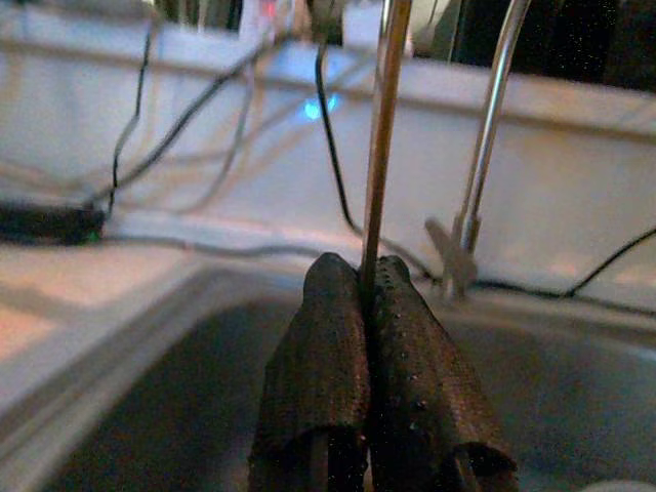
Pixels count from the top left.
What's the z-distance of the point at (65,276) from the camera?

34.3 cm

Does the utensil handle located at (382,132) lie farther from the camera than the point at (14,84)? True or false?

false

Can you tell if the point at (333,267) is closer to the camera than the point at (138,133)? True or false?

true

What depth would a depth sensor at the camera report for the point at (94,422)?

18.3 cm

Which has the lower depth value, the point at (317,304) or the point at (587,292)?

the point at (317,304)

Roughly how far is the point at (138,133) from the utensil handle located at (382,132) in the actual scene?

44.8 cm

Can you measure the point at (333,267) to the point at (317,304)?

1.4 cm

